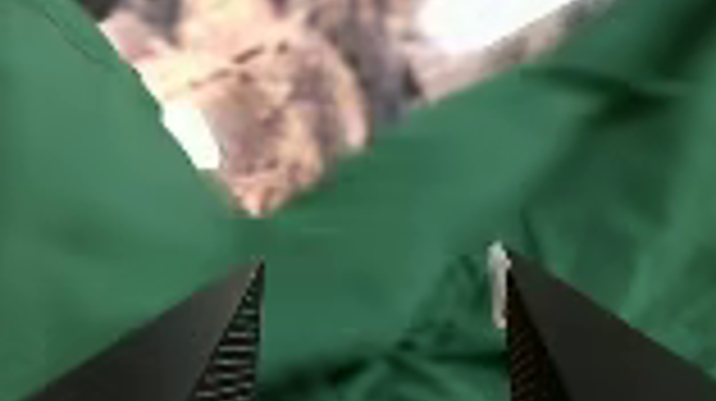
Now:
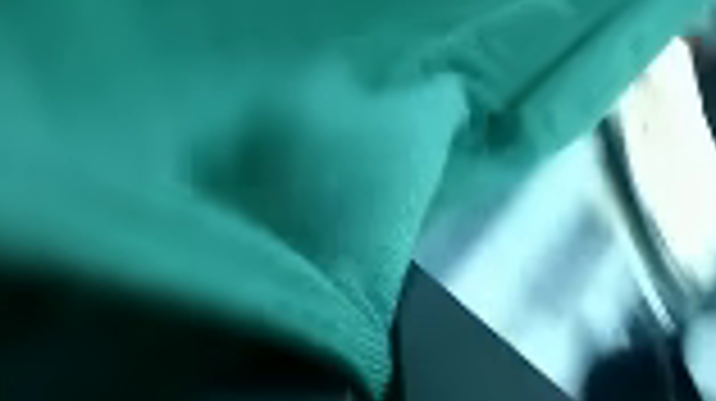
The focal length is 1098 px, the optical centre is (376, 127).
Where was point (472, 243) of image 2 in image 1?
out of view
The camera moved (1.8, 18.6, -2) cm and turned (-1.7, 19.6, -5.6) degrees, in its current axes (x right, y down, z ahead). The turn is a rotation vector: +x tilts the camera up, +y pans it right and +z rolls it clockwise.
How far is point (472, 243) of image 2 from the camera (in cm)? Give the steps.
Match in image 1: out of view, so can't triangulate
Depth by eye ≈ 79.2 cm
